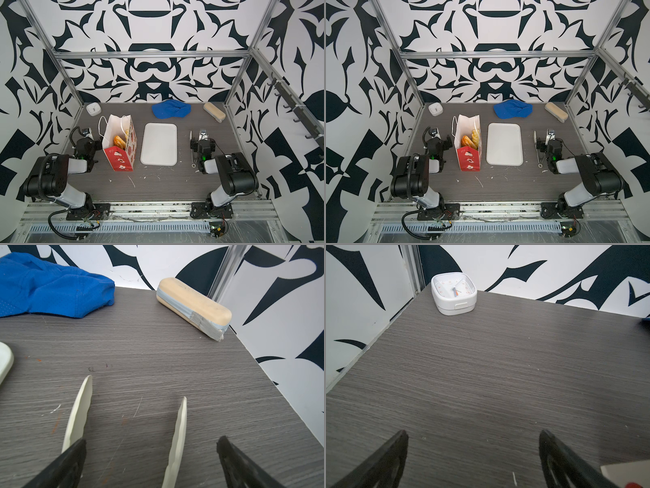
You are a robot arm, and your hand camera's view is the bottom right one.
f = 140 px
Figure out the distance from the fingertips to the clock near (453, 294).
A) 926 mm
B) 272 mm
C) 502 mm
B) 272 mm
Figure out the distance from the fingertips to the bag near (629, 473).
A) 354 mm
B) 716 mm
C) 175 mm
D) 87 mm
C) 175 mm
